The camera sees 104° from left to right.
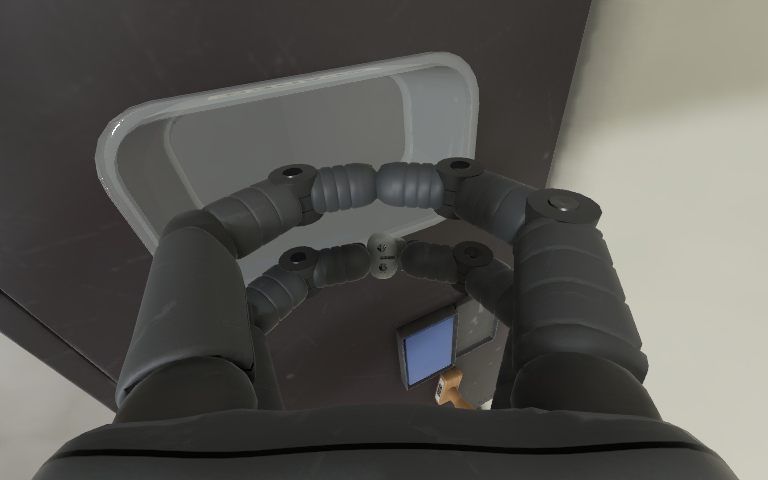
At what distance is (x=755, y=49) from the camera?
16.7cm

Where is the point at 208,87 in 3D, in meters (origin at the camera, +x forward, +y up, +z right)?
(0.151, 0.076, -0.088)

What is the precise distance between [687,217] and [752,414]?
0.509 ft

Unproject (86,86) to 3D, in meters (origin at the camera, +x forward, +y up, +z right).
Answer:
(0.133, 0.068, -0.131)

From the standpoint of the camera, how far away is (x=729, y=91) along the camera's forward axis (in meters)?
0.181

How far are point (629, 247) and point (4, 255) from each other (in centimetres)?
42.3

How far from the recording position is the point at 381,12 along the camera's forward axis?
166mm

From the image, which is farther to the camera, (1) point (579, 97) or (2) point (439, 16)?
(1) point (579, 97)

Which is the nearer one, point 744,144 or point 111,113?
point 111,113

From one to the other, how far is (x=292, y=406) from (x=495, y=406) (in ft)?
0.996

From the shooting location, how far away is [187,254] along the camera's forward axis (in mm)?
65

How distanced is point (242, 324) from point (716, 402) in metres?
0.367

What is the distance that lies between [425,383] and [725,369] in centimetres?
29.9

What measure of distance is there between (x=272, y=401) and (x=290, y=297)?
40 mm

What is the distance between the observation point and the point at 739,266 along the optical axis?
20.3 centimetres

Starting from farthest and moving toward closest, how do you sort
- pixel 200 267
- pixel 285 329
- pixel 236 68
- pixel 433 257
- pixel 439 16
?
1. pixel 285 329
2. pixel 439 16
3. pixel 236 68
4. pixel 433 257
5. pixel 200 267

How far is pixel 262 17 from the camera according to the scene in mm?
146

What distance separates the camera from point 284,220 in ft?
0.304

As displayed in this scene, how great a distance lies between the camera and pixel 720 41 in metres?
0.178

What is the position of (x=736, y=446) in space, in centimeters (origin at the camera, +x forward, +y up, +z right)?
(24.0, -16.5, 28.1)

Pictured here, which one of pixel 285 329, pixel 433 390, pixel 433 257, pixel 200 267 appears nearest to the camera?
pixel 200 267

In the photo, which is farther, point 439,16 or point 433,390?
point 433,390

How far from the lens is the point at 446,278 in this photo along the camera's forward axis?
12.3 cm
